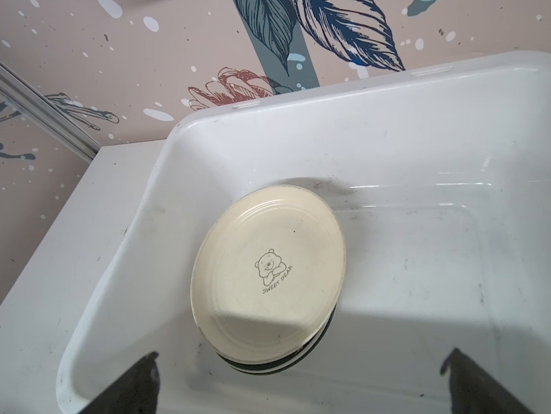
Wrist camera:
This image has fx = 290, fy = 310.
Sideways, where's the cream plate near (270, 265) compared to the fingertips? -> 0.039 meters to the left
Give me the depth of the cream plate. -> roughly 0.353 meters
